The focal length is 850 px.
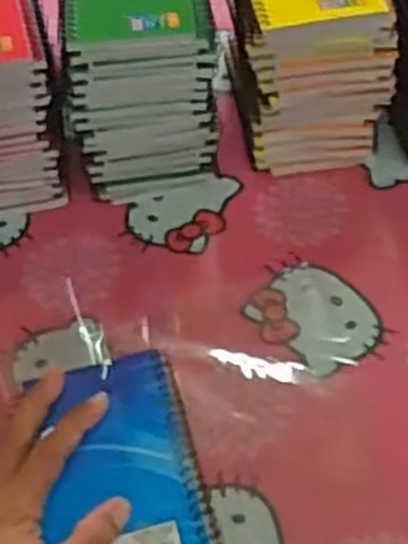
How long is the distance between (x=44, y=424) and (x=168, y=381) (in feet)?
0.240

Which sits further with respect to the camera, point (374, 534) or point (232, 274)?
point (232, 274)

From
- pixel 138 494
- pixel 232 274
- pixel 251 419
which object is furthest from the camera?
pixel 232 274

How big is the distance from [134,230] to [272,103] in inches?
5.31

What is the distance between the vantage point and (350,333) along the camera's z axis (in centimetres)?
56.6

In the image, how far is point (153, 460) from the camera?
46.5 centimetres

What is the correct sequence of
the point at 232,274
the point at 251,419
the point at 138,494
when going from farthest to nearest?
the point at 232,274
the point at 251,419
the point at 138,494

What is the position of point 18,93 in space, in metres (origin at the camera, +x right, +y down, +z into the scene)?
(-0.118, -0.113, 0.529)

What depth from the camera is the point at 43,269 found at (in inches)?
23.52

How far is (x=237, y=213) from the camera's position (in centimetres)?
62.0

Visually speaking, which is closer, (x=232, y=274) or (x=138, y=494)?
(x=138, y=494)

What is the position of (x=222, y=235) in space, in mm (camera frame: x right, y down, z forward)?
(13, -26, 612)

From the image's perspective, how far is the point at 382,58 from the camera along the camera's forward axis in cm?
55.9

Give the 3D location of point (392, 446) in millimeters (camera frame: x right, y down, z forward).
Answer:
(114, 104, 526)

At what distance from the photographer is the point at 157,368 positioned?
1.625ft

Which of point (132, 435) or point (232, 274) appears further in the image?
point (232, 274)

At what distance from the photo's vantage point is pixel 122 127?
58.0 cm

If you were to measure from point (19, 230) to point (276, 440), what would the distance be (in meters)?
0.242

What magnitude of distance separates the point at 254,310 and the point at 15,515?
213 millimetres

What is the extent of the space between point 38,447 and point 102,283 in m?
0.148

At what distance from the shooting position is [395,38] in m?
0.546

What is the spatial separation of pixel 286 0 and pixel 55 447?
11.86 inches

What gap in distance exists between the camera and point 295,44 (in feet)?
1.779
